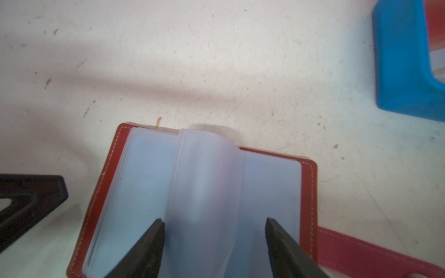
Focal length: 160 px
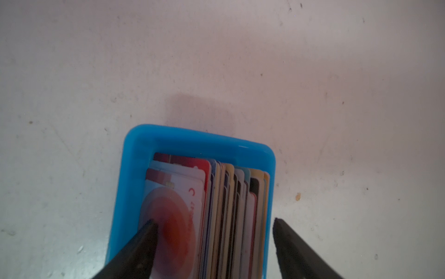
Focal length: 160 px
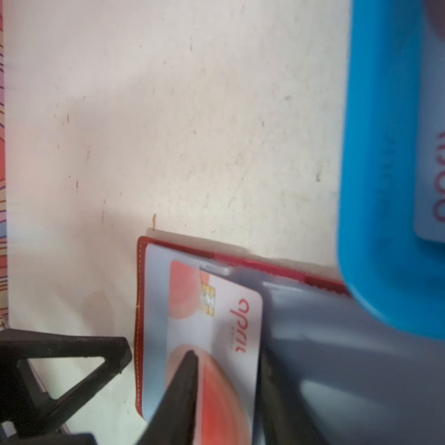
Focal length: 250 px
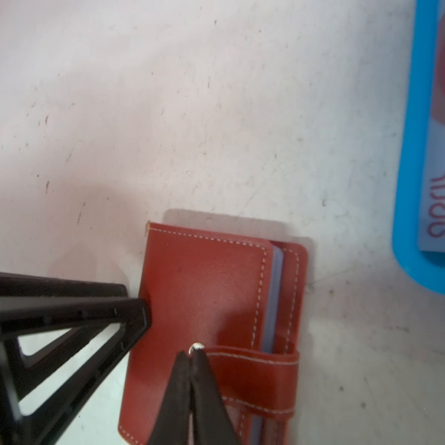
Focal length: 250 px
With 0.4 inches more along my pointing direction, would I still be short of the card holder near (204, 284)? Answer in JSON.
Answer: {"value": true}
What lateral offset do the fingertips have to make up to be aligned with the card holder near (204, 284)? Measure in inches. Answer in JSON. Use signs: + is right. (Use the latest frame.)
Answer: {"right_in": 0.4}
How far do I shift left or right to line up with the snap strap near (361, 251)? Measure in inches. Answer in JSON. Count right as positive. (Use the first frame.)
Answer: {"right_in": 3.9}
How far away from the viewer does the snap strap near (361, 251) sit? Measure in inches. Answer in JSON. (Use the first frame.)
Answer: {"value_in": 4.0}
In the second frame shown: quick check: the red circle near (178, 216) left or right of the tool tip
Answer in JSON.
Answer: {"value": "left"}
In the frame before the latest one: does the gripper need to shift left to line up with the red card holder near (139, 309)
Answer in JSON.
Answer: {"value": true}
